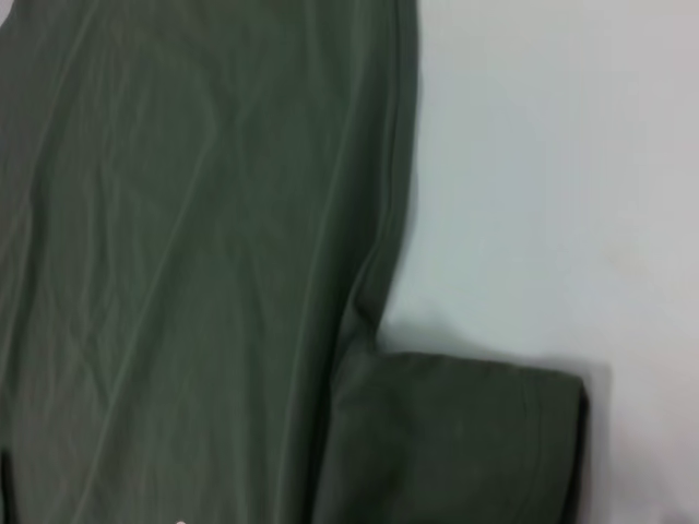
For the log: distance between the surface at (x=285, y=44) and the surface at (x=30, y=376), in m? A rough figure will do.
0.30 metres
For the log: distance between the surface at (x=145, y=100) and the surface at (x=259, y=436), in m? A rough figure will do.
0.24 metres
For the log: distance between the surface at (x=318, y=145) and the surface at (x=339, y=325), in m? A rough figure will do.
0.09 metres
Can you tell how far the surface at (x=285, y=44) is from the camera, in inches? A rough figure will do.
13 inches
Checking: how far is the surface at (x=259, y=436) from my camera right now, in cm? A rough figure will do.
30 centimetres
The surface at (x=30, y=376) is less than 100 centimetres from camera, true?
Yes
